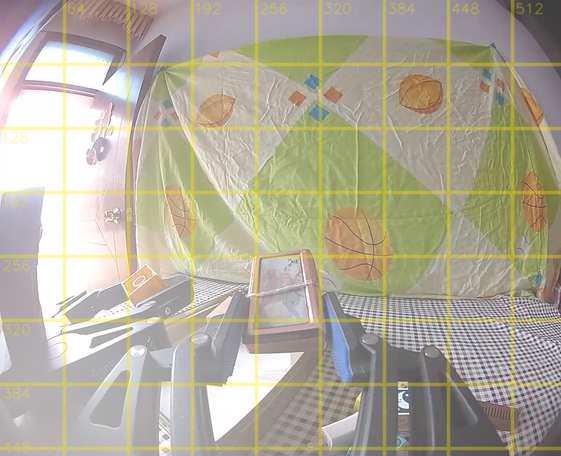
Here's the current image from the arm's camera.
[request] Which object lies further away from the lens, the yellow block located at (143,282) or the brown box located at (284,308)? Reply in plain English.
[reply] Of the pair the yellow block located at (143,282) and the brown box located at (284,308), the one farther out is the yellow block.
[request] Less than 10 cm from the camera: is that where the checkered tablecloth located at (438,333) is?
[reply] No.
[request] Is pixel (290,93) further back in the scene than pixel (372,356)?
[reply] Yes.
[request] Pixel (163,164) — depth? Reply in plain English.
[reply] The camera is separated from pixel (163,164) by 60.1 cm.
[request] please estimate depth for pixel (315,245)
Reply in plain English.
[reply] The distance between the camera and pixel (315,245) comes out to 48.4 cm.
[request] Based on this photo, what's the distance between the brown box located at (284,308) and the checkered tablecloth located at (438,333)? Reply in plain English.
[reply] Measured in 3D, the distance from the brown box located at (284,308) to the checkered tablecloth located at (438,333) is 34.7 cm.
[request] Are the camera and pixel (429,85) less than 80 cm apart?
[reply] Yes.
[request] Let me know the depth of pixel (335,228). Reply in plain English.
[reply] From where the picture was taken, pixel (335,228) is about 46.4 cm away.
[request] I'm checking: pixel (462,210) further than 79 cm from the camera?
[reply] No.
